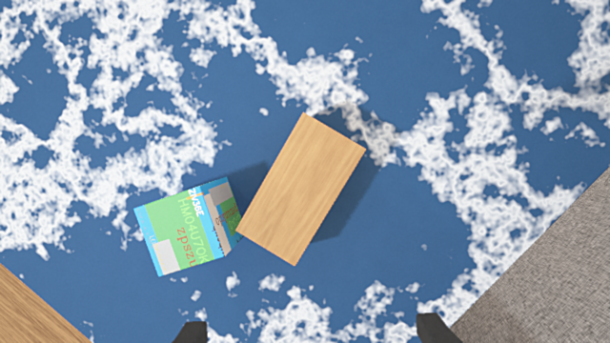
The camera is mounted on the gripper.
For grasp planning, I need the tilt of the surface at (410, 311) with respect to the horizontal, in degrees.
0 degrees.

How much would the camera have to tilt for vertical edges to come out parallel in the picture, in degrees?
82 degrees.

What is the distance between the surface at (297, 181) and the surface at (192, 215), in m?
0.11m.

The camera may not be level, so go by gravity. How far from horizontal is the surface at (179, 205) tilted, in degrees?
0 degrees.

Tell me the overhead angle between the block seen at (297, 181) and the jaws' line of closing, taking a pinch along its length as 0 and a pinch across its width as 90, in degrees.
57 degrees.

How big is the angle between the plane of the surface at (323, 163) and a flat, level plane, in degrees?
0 degrees.

